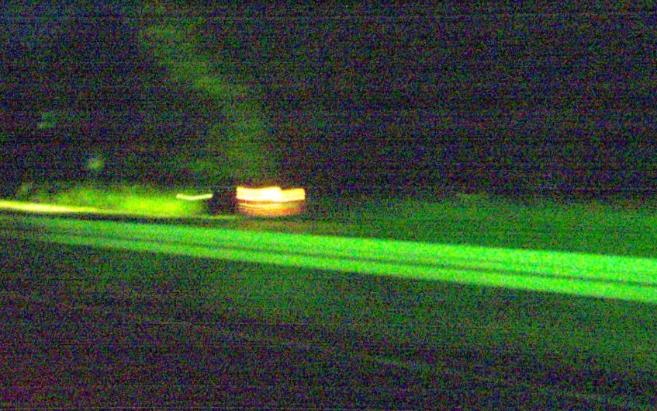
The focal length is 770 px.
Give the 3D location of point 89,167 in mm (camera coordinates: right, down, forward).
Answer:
(-15482, -2339, 48611)

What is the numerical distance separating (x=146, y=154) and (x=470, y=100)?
69.5ft

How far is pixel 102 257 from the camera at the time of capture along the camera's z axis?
9545 millimetres

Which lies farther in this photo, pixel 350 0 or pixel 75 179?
pixel 75 179

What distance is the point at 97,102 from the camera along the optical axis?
68.6m

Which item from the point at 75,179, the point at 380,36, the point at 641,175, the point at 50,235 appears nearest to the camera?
the point at 50,235

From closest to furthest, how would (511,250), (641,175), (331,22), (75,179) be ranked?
(511,250) < (331,22) < (641,175) < (75,179)

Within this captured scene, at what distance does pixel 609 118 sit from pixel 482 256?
24.3m

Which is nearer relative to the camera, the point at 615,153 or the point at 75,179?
the point at 615,153

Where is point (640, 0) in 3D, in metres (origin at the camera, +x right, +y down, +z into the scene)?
(9.31, -6.13, 25.72)

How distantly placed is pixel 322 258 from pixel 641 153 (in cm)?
2125

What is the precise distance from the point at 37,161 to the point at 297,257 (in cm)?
5527

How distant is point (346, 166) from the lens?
30854 mm

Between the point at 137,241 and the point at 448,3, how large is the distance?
19865mm

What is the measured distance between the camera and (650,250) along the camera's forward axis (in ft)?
20.3

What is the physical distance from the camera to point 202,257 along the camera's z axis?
8419 mm

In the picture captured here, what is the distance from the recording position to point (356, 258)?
7.21 meters

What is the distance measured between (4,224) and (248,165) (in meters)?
26.1

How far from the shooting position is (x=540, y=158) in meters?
26.4

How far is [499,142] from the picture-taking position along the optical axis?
2664 cm

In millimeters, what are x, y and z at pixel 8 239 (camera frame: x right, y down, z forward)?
(-4472, 503, 10343)

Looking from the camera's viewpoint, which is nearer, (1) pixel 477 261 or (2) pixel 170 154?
(1) pixel 477 261

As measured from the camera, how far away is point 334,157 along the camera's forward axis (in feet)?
107
